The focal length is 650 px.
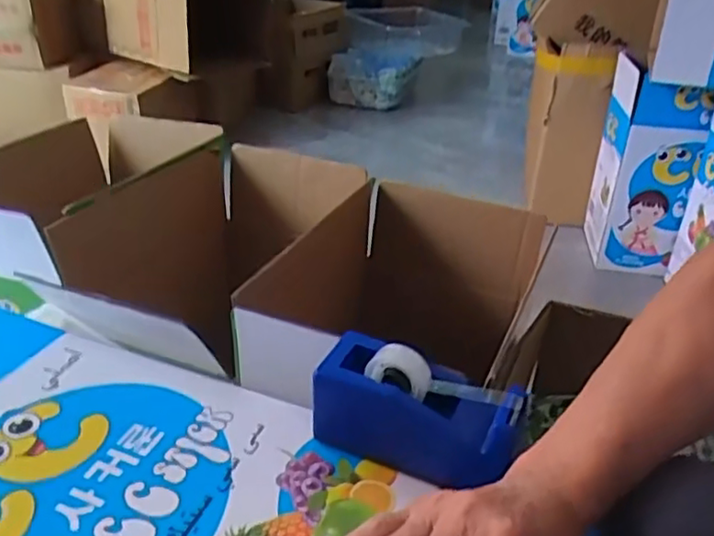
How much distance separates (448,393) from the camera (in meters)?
0.453

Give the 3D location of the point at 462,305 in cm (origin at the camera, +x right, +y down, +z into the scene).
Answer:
(14.9, 5.3, 91.2)

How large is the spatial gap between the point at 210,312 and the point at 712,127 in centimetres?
124.5

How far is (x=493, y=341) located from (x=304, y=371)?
44.6 cm

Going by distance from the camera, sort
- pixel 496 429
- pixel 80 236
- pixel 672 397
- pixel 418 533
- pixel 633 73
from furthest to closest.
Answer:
pixel 633 73, pixel 80 236, pixel 496 429, pixel 672 397, pixel 418 533

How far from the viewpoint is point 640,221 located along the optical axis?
1.684 metres

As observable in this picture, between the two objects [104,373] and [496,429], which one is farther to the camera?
[104,373]

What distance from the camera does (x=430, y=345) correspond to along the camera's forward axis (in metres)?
0.932

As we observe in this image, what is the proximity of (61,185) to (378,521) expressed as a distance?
842 millimetres

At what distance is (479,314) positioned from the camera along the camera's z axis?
921 millimetres

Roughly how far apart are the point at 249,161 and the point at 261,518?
55.2 cm

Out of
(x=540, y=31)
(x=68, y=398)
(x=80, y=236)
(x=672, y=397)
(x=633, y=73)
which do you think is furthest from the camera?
(x=540, y=31)

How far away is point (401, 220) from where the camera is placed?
84.8 cm

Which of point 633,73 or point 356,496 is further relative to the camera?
point 633,73

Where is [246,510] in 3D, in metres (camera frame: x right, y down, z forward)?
(-0.075, 0.165, 0.439)

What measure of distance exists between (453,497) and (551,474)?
0.070 m

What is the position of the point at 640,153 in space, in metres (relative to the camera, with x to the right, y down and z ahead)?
(0.702, -0.283, 1.599)

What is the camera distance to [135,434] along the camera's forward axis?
498mm

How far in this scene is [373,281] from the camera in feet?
2.925

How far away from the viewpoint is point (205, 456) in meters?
0.483

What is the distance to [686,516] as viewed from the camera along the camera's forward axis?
35.6 cm

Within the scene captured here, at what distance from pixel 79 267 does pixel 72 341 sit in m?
0.329

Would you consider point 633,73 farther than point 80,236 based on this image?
Yes
